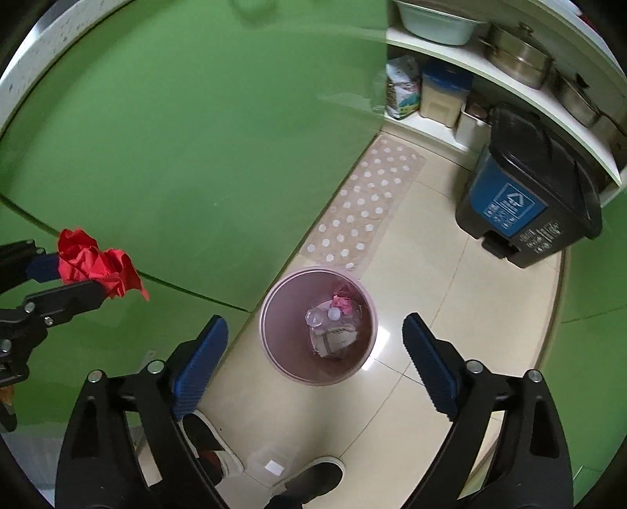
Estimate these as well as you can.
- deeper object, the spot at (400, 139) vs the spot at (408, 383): spot at (400, 139)
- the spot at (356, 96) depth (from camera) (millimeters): 538
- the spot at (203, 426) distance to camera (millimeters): 580
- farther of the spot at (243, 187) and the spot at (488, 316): spot at (488, 316)
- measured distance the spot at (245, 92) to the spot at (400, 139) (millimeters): 780
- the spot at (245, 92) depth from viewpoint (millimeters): 266
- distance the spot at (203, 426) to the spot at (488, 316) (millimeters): 975
